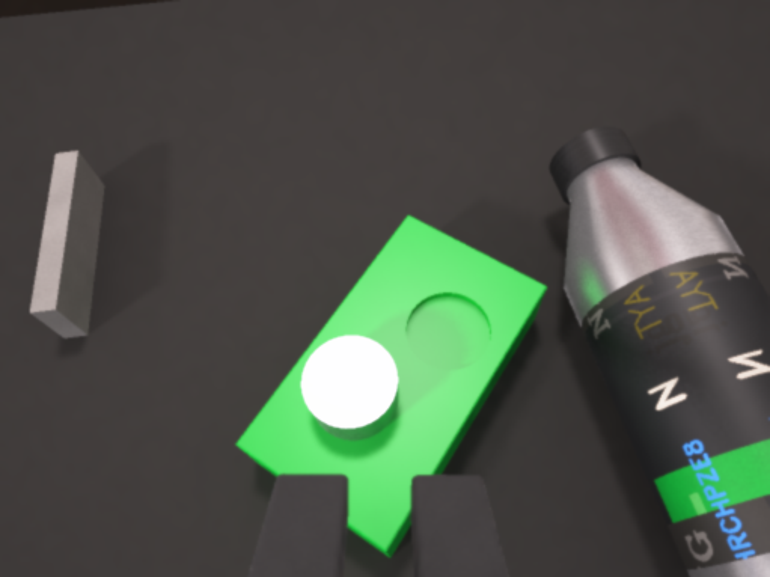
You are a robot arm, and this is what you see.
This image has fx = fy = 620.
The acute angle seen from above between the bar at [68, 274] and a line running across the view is 83°.
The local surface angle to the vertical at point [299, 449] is 90°.
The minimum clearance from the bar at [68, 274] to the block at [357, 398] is 9 cm.
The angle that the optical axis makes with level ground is 63°.
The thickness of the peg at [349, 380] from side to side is 3 cm.
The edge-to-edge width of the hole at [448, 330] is 3 cm.
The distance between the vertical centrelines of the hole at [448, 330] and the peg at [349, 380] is 4 cm.
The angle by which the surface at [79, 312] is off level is 90°.
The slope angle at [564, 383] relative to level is 0°.
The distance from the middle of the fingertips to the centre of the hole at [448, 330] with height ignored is 7 cm.
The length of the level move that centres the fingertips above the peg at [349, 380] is 4 cm.
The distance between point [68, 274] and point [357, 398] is 13 cm.
